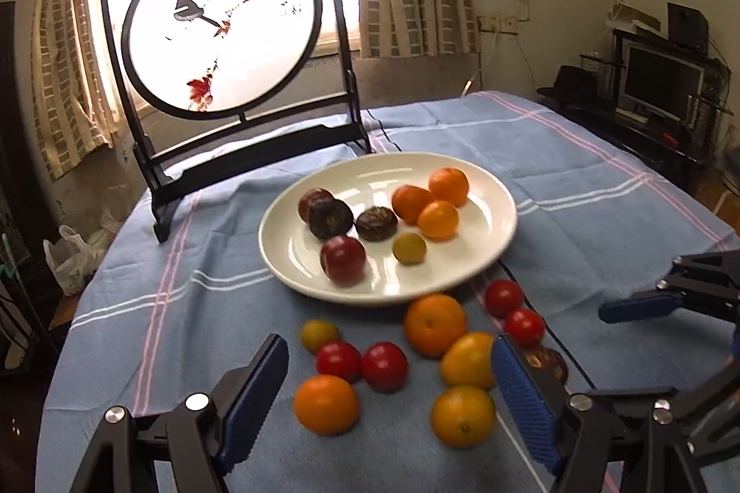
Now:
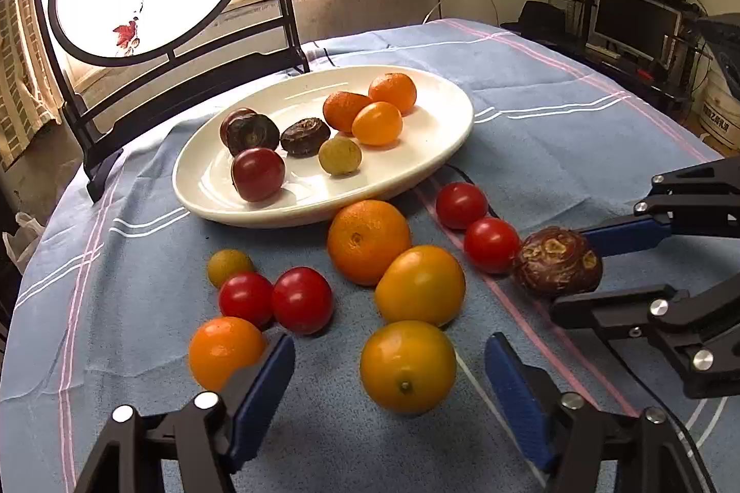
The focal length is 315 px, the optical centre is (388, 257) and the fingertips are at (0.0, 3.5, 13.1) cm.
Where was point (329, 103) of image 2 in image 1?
[398, 196]
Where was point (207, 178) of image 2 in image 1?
[291, 252]
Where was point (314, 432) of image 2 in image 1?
[388, 461]
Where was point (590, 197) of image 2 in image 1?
[605, 288]
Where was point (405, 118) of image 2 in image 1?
[459, 211]
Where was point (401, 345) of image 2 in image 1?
[462, 401]
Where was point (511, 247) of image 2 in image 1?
[538, 330]
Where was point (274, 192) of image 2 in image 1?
[358, 277]
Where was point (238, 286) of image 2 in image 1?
[332, 352]
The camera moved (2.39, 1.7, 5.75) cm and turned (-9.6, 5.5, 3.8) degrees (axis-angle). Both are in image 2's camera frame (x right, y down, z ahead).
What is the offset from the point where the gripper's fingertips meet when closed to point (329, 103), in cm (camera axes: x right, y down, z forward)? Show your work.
Match in image 1: (398, 196)
Lens distortion: too large to triangulate
Depth by eye ≈ 23.7 cm
Right of the camera ≈ -4.9 cm
Down from the camera ≈ -12.9 cm
From the fingertips = (right, down, depth) − fingertips = (-4.9, -12.9, 23.7) − (0.0, 3.5, 13.1) = (-4.9, -16.4, 10.6) cm
Between the fingers? no
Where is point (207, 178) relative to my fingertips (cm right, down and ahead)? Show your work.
Match in image 1: (291, 252)
Lens distortion: too large to triangulate
Depth by eye ≈ 22.7 cm
Right of the camera ≈ -15.2 cm
Down from the camera ≈ -6.6 cm
From the fingertips = (right, down, depth) − fingertips = (-15.2, -6.6, 22.7) − (0.0, 3.5, 13.1) = (-15.2, -10.1, 9.6) cm
Between the fingers? no
